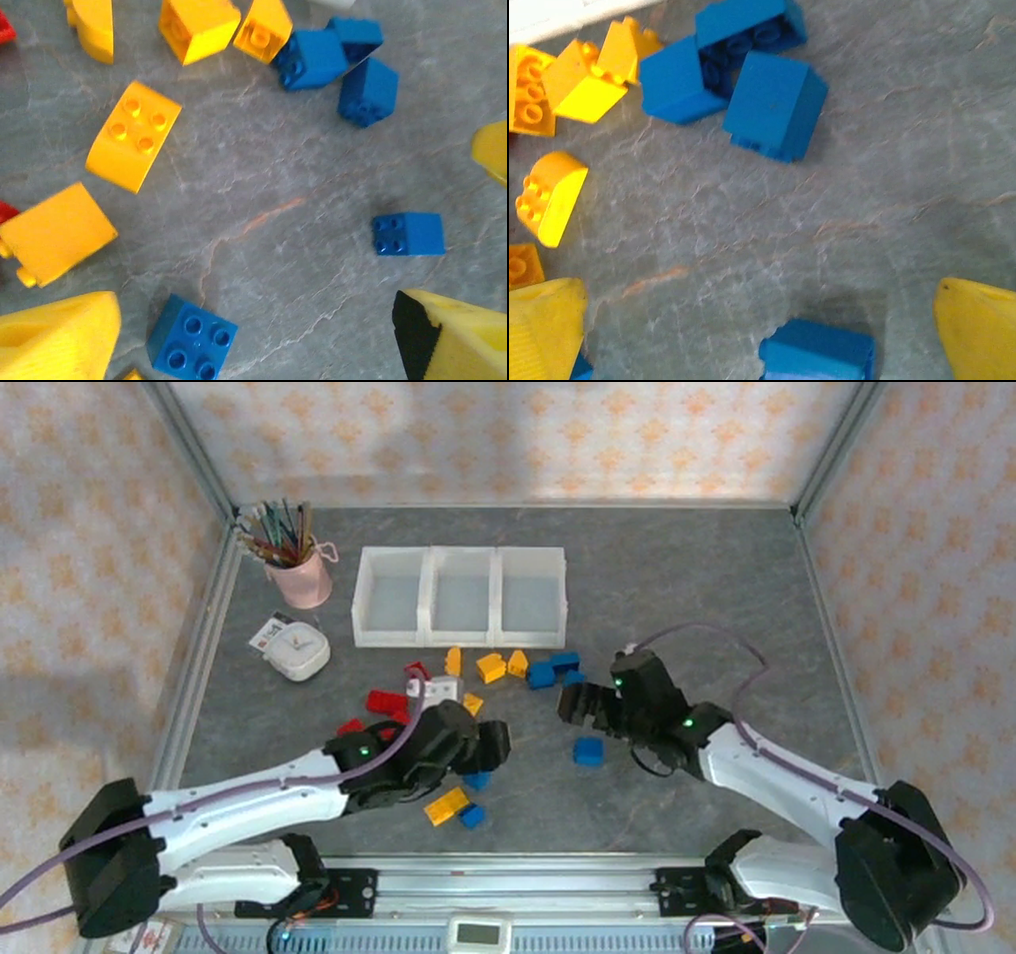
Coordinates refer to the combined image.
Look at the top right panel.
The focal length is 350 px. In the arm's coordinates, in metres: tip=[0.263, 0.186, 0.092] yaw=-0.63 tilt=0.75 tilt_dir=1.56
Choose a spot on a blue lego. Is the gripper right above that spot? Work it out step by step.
Blue lego: at (818, 352)
Going straight down, the gripper lands at: (839, 260)
Error right in the image ~ -0.001 m
Error up in the image ~ -0.031 m
Image right, in the arm's axes = (cos(yaw), sin(yaw)) = (cos(-0.63), sin(-0.63)) = (0.808, -0.589)
Image up, in the arm's axes = (-sin(yaw), cos(yaw)) = (0.589, 0.808)
Move = error right * image right + error up * image up = -0.001 * (0.808, -0.589) + (-0.031) * (0.589, 0.808) = (-0.019, -0.024) m
New position = tip + move = (0.263, 0.186) + (-0.019, -0.024) = (0.244, 0.162) m
Distance to move = sqrt((-0.019)**2 + (-0.024)**2) = 0.031 m
Lined up (within 0.02 m)? 0.031 >= 0.02, so no
